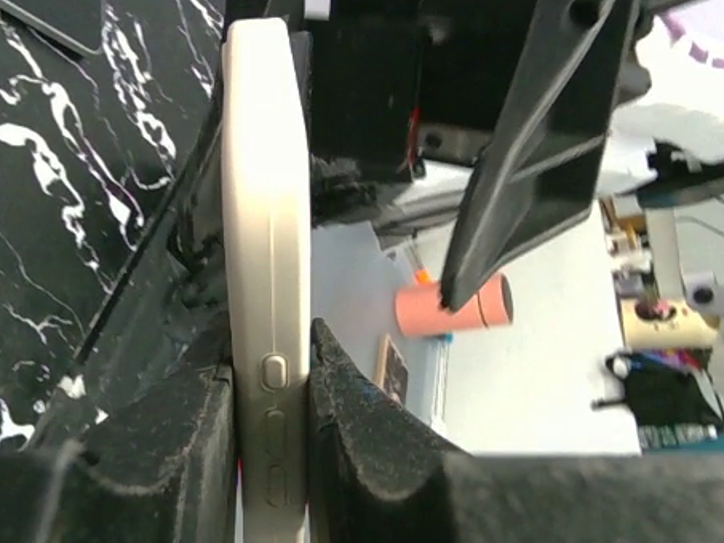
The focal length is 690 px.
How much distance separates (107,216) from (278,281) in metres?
0.343

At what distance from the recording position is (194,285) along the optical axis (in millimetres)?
473

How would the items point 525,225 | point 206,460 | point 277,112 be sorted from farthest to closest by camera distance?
point 525,225, point 277,112, point 206,460

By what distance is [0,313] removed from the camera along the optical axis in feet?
1.059

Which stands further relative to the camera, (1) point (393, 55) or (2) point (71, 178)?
(2) point (71, 178)

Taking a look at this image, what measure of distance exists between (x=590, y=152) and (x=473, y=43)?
49 mm

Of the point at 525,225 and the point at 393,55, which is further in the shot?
the point at 393,55

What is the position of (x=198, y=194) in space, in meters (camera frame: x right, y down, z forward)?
(-0.045, -0.021, 0.185)

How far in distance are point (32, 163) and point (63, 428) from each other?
0.472 ft

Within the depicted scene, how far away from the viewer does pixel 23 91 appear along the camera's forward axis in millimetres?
358

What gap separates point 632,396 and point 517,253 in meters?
2.759

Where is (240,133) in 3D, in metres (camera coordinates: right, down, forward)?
(-0.017, -0.019, 0.095)

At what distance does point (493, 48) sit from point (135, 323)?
289mm

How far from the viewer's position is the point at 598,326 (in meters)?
2.770

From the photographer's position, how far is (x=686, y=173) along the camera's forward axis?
52.3 cm

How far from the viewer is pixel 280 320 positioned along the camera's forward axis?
10.1 centimetres

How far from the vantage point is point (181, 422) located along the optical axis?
8.4 centimetres

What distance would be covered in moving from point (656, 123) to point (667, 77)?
52 millimetres

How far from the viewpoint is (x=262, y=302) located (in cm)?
9.9

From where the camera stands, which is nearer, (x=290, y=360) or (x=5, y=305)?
(x=290, y=360)

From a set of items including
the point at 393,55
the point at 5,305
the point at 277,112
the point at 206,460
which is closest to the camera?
the point at 206,460

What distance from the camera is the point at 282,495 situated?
11.3 cm

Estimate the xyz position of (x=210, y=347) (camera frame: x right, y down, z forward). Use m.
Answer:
(-0.026, 0.013, 0.115)
